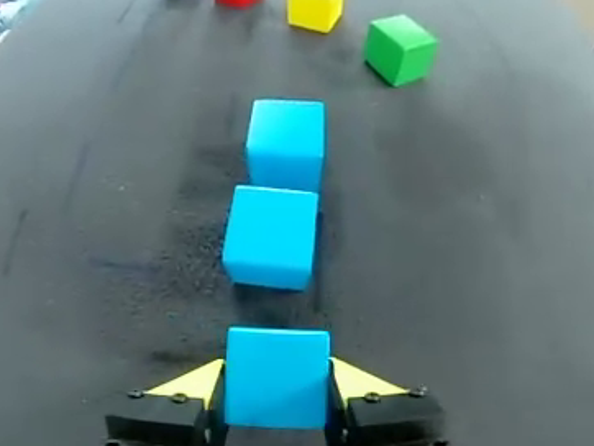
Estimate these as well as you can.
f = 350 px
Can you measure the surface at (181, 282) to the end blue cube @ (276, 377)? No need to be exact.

0.07 metres

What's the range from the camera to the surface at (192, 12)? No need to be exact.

0.23 metres

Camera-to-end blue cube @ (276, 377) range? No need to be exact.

0.10 metres

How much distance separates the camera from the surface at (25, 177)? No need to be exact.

0.16 metres

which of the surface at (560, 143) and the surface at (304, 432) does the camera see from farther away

the surface at (560, 143)

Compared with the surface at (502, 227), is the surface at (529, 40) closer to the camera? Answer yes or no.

no

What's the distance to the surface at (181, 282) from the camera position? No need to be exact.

0.14 metres

